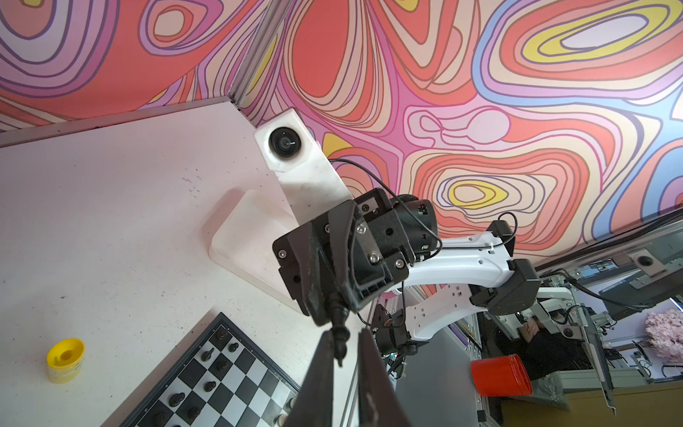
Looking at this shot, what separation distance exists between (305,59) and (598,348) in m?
1.042

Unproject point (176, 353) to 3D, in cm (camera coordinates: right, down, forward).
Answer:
(-25.6, 20.5, 36.4)

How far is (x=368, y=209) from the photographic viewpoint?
0.190 metres

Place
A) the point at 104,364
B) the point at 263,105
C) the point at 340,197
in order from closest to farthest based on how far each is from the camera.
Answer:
the point at 340,197
the point at 104,364
the point at 263,105

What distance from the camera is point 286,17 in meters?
0.647

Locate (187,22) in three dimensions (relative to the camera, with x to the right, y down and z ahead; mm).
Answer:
(-320, -359, 487)

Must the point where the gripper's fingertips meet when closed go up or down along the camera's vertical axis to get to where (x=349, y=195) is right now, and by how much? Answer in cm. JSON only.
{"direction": "up", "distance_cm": 6.3}

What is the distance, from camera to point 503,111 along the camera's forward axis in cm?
57.7

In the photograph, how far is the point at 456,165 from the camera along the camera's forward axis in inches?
26.43

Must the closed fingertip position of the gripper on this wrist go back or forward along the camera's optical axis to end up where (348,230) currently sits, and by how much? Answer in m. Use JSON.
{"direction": "forward", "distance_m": 0.047}

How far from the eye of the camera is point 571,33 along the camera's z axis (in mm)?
482

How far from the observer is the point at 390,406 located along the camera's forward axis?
5.8 centimetres

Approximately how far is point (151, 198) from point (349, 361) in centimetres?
53.0

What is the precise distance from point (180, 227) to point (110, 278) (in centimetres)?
12.6

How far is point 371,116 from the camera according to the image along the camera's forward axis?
685 mm

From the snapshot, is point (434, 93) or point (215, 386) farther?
point (434, 93)

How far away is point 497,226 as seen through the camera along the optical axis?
354 mm

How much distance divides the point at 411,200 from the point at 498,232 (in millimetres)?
173

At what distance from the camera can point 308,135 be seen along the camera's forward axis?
0.165 metres

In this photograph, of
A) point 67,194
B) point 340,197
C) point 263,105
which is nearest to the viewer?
point 340,197

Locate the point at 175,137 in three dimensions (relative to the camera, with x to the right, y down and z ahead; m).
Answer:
(-0.387, -0.155, 0.547)

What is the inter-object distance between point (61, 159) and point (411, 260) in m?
0.563

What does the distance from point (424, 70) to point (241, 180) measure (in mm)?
529

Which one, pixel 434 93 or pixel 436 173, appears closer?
pixel 434 93

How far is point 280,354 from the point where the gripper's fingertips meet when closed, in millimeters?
445

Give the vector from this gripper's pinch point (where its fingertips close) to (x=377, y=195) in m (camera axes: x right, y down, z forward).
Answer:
(0.027, -0.062, 0.096)

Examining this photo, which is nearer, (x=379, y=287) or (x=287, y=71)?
(x=379, y=287)
